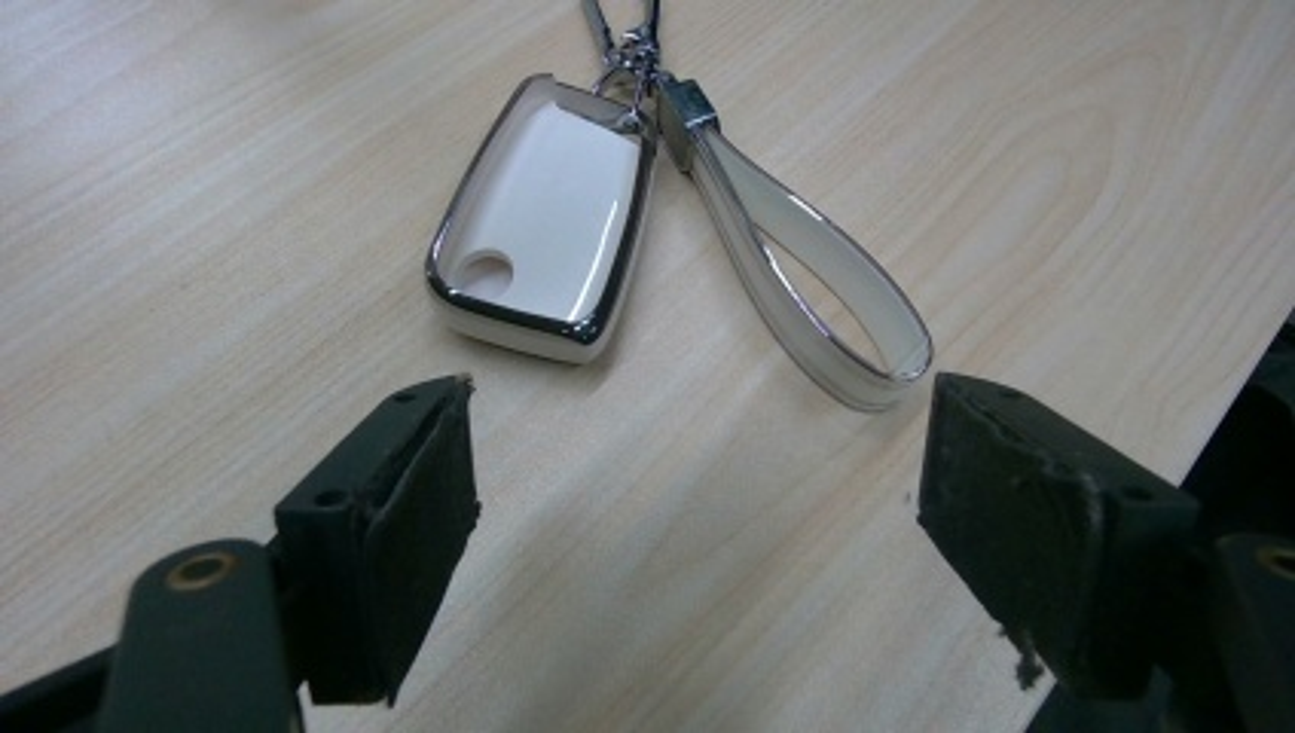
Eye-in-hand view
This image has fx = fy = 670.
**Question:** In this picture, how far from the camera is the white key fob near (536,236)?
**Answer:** About 5.7in

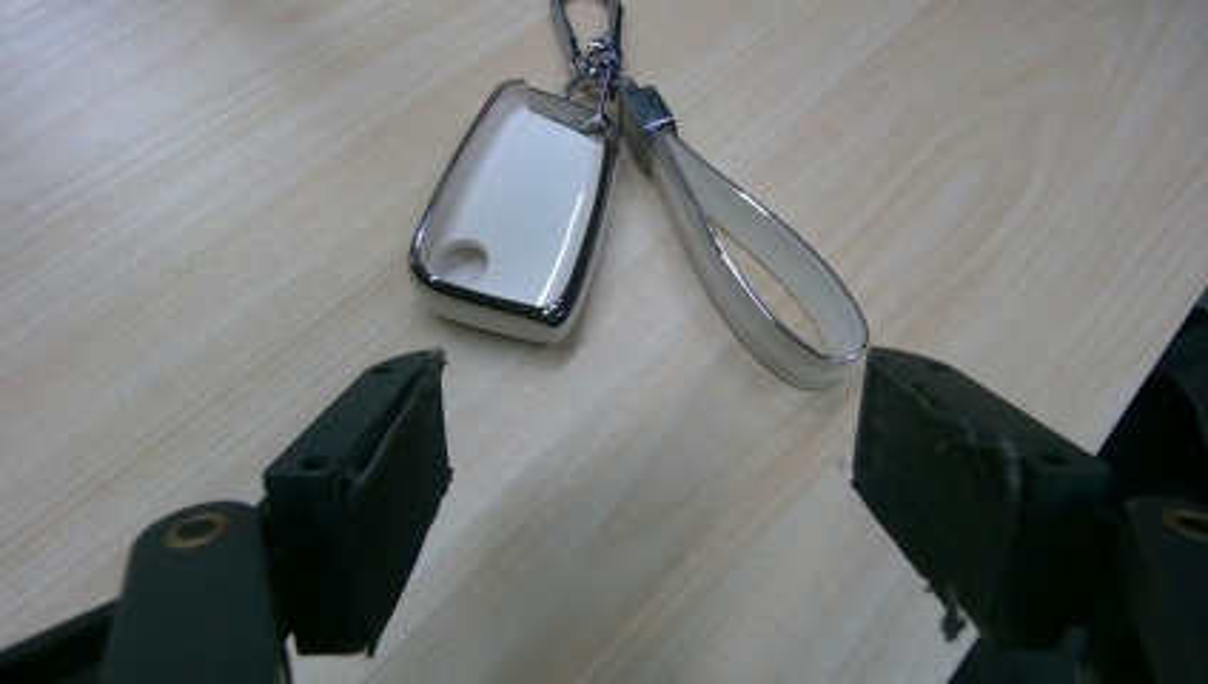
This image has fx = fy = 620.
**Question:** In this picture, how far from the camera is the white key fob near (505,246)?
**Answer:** About 5.8in

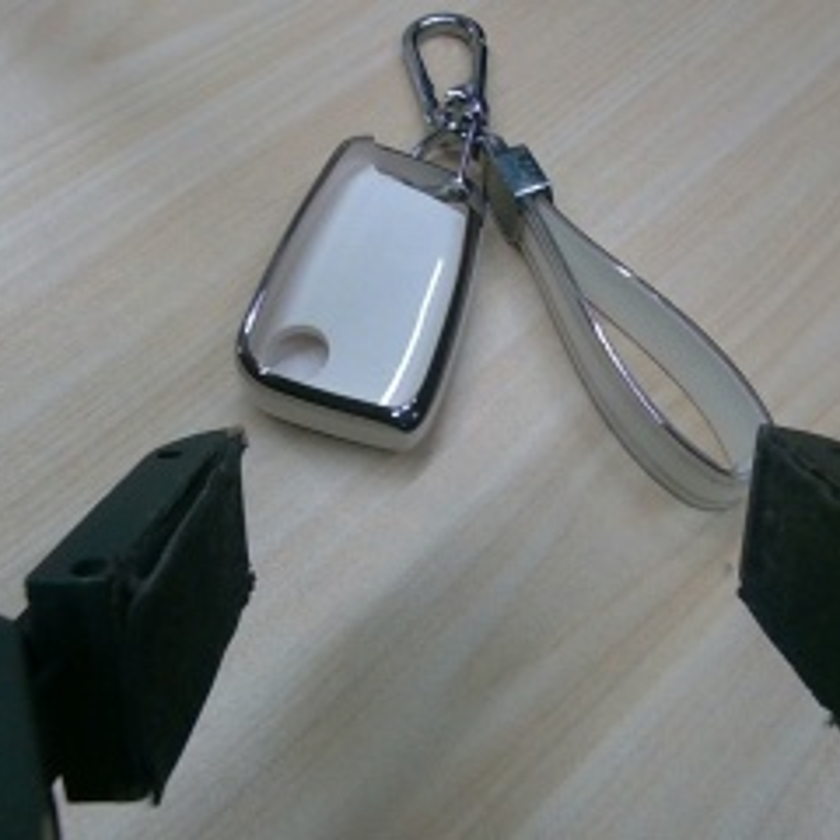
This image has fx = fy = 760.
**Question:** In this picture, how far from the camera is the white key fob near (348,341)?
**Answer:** About 6.0in

